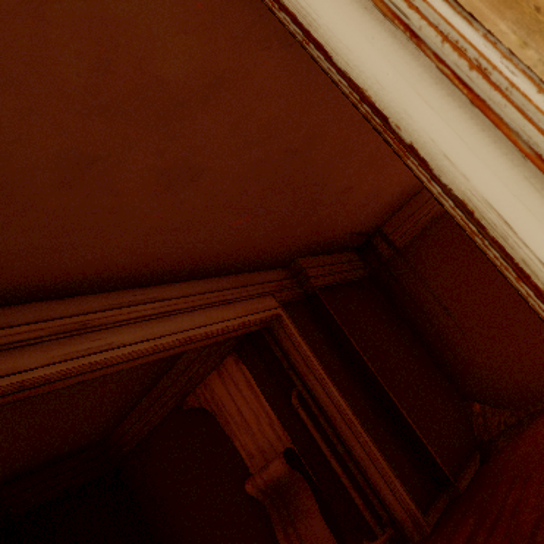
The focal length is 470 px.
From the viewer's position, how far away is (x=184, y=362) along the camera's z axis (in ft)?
25.5

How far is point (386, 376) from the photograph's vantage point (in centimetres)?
664

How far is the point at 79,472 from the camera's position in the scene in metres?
8.95

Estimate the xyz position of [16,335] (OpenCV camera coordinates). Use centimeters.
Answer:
(-205, 51, 393)

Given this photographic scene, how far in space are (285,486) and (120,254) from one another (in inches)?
164

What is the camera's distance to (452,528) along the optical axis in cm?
496

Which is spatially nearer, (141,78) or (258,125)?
(141,78)

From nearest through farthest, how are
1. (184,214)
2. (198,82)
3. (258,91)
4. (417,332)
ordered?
(198,82) → (258,91) → (184,214) → (417,332)

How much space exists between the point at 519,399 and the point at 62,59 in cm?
741

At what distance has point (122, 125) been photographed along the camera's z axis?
3.13 m

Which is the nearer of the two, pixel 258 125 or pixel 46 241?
pixel 46 241

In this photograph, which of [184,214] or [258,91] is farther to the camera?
[184,214]

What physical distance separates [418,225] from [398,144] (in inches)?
286

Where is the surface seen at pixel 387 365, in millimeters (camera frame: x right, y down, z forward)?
(1730, 1386, 6844)

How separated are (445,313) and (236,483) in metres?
4.32

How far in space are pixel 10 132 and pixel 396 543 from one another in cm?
594

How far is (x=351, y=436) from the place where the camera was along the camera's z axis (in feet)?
18.9

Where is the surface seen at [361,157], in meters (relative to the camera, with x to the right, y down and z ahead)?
(1.07, -1.35, 5.48)

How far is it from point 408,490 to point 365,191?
3883 millimetres

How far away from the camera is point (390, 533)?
552 centimetres

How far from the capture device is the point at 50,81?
8.55 feet

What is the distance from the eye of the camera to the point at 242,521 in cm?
739

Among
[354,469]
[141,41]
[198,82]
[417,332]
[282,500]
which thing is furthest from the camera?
[417,332]
